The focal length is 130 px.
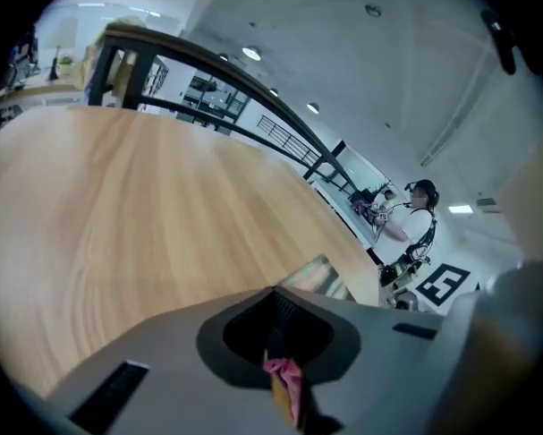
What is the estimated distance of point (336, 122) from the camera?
428.6 centimetres

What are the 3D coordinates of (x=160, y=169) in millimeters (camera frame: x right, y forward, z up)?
(-174, 170, 76)

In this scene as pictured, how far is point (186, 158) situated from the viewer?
22.9 centimetres

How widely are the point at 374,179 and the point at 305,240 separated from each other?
6.020m

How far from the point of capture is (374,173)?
14.854 feet

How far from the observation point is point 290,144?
5996 mm

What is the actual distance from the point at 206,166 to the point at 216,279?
0.745ft

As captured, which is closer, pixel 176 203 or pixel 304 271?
pixel 176 203

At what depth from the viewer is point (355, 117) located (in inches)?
139.35

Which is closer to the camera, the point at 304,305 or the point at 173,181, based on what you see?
the point at 304,305

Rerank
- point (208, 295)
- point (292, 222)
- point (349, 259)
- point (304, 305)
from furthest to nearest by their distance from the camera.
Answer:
point (349, 259) → point (292, 222) → point (208, 295) → point (304, 305)

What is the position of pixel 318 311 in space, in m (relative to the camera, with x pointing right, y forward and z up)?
(0.026, 0.062, -0.052)

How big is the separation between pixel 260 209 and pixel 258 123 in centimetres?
756.5

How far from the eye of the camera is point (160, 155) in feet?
0.620

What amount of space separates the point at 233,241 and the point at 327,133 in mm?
6701

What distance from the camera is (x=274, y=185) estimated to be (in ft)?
1.292

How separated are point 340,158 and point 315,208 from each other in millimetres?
6279

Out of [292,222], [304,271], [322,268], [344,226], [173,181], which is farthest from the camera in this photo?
[344,226]

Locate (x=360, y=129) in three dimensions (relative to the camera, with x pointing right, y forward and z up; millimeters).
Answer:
(3108, 3710, 3078)

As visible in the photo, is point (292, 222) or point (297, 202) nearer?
point (292, 222)

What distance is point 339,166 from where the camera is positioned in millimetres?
1476

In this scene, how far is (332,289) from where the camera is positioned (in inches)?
8.85

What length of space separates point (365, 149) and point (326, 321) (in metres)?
5.959
